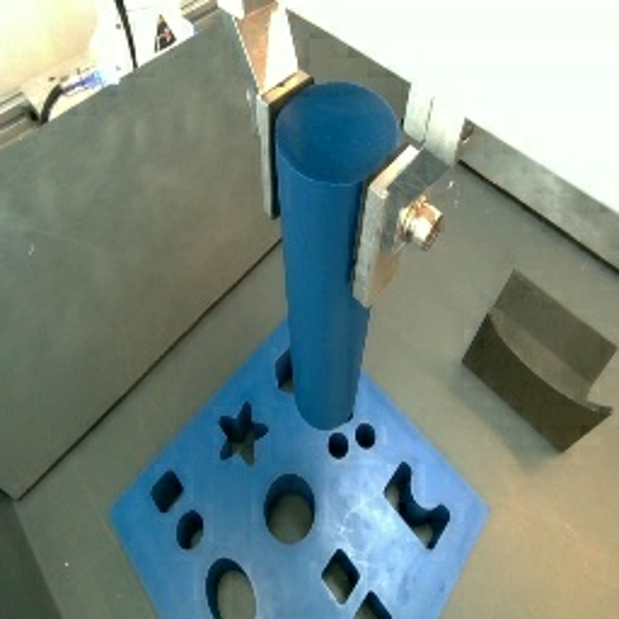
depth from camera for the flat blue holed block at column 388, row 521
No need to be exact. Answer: ~31 centimeters
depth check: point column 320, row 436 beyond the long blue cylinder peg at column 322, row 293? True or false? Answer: true
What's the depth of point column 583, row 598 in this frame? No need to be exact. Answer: ~33 centimeters
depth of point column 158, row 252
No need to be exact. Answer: ~42 centimeters
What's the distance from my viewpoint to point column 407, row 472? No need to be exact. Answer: ~34 centimeters
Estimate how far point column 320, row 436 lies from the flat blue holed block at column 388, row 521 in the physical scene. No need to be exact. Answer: ~8 centimeters
